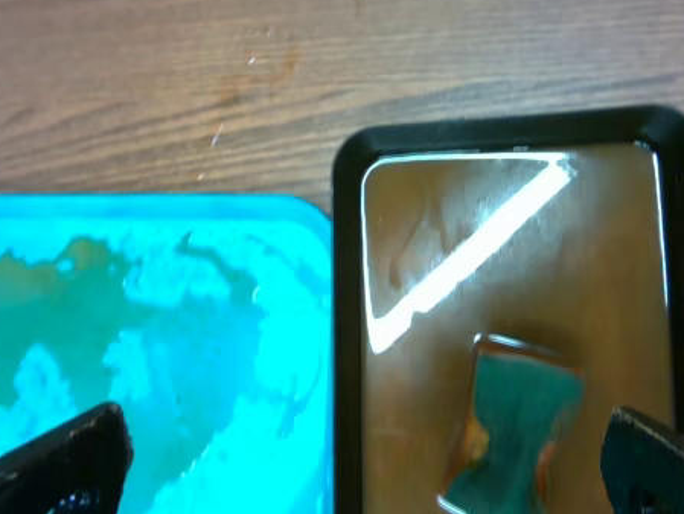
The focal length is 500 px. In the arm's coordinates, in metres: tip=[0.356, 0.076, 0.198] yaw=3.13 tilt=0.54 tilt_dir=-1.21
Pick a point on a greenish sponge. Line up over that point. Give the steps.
Greenish sponge: pixel (520, 420)
Going straight down, the gripper lands at: (438, 333)
Error right in the picture ≈ 0.043 m
Error up in the picture ≈ -0.040 m
Picture right, in the arm's axes = (cos(yaw), sin(yaw)) = (cos(3.13), sin(3.13)) = (-1.000, 0.012)
Picture up, in the arm's axes = (-sin(yaw), cos(yaw)) = (-0.012, -1.000)
Move = error right · picture right + error up · picture up = 0.043 · (-1.000, 0.012) + (-0.040) · (-0.012, -1.000) = (-0.043, 0.041) m
New position = tip + move = (0.356, 0.076) + (-0.043, 0.041) = (0.313, 0.117) m
Distance to move = √((-0.043)² + 0.041²) = 0.059 m
Lined up to begin with (within 0.02 m)? 0.059 ≥ 0.02, so no
